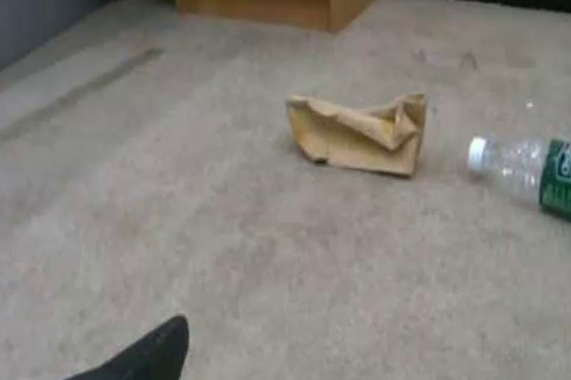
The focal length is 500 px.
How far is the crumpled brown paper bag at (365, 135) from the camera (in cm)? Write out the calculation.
True size ≈ 16.9 cm
Edges: (292, 135), (423, 135)
Size in the image = 423 − 292 = 131 px
Distance = focal length × true size ÷ size in the image = 500 × 16.9 ÷ 131 = 64.5 cm
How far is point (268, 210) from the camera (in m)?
0.574
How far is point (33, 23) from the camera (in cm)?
95.1
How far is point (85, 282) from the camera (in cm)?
48.2
